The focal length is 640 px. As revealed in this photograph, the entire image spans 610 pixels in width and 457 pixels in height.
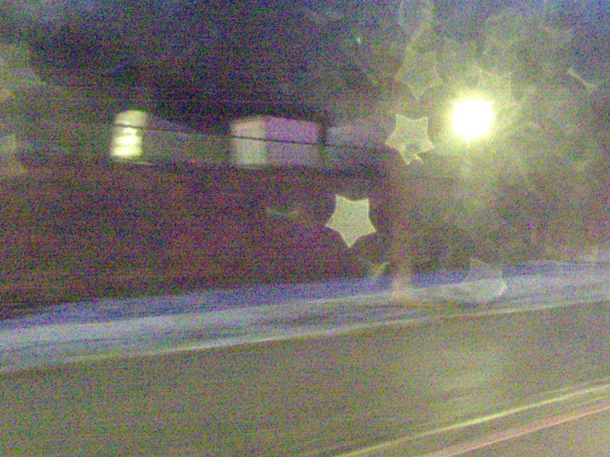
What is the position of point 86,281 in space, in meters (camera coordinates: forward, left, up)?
(16.96, 5.31, -1.26)

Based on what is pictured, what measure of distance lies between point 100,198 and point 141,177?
51.8 inches

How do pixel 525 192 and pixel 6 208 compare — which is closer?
pixel 6 208

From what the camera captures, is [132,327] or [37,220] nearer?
[132,327]

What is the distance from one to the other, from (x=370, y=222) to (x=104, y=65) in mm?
38692

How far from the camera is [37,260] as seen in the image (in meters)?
16.3

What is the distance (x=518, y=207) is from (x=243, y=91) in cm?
1825

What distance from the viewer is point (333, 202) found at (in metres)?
23.4

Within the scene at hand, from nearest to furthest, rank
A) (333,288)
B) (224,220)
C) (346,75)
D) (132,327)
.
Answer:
1. (132,327)
2. (346,75)
3. (333,288)
4. (224,220)

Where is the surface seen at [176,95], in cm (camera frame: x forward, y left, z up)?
(3459, 653, 666)

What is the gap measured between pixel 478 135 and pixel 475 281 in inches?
630

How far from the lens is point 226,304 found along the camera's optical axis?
42.4ft

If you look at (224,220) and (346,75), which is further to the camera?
(224,220)

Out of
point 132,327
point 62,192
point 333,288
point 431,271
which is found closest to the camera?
point 132,327

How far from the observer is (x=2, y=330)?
9812 millimetres

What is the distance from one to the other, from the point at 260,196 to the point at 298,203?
1662mm

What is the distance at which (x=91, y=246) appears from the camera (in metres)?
17.1

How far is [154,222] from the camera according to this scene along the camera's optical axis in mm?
18416

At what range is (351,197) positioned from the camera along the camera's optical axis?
2407 centimetres

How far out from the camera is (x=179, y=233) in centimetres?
1895

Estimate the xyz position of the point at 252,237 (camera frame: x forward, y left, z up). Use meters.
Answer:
(20.74, 1.59, -0.27)

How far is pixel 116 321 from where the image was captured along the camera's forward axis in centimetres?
1046

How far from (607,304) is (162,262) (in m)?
12.3
